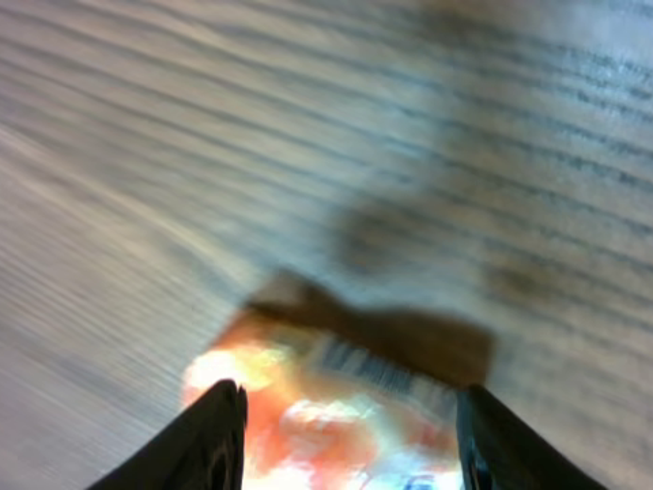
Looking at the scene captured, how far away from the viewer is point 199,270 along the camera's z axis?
5.41 inches

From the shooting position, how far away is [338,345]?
128 mm

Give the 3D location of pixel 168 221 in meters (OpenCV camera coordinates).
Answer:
(-0.047, -0.007, 0.135)

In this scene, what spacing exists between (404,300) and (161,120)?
8.3 centimetres

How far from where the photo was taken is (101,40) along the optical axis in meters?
0.12

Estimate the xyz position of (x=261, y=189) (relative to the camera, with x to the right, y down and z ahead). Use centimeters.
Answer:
(-1.7, -1.5, 12.2)

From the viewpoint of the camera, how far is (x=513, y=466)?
6.2cm

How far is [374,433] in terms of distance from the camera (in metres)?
0.11

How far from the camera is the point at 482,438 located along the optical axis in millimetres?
76

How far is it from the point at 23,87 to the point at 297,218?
9.0cm

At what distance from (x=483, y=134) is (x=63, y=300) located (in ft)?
0.48

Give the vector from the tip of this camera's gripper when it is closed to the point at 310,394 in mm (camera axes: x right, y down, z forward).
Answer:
(-11, 5, 23)

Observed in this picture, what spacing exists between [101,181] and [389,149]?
0.09 metres

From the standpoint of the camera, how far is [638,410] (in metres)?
0.11

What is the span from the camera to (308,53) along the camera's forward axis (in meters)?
0.11

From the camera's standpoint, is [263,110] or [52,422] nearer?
[263,110]

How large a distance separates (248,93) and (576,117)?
0.258ft

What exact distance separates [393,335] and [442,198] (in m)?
0.04

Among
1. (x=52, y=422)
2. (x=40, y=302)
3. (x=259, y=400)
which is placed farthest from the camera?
(x=52, y=422)

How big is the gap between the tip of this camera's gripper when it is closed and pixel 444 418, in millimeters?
36

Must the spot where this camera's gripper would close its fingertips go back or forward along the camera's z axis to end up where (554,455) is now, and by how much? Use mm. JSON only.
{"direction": "back", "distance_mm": 33}

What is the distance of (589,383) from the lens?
111 millimetres

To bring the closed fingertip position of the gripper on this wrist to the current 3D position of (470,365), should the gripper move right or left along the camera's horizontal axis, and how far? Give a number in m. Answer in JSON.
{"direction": "right", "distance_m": 0.033}

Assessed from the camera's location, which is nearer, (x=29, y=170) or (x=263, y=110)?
(x=263, y=110)

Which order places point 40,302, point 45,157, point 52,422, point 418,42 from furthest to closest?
point 52,422 → point 40,302 → point 45,157 → point 418,42

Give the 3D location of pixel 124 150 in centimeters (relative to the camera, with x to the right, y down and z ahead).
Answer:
(-5.8, -2.7, 13.1)

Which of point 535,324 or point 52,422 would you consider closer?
point 535,324
